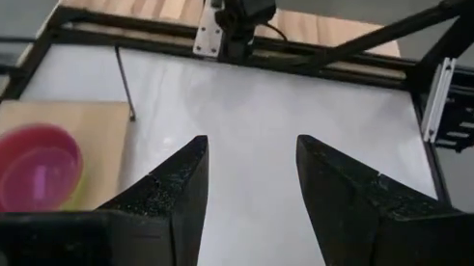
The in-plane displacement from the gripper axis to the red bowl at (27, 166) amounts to 27.1 centimetres to the left and 17.1 centimetres down.
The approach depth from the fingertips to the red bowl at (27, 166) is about 25.4 centimetres.
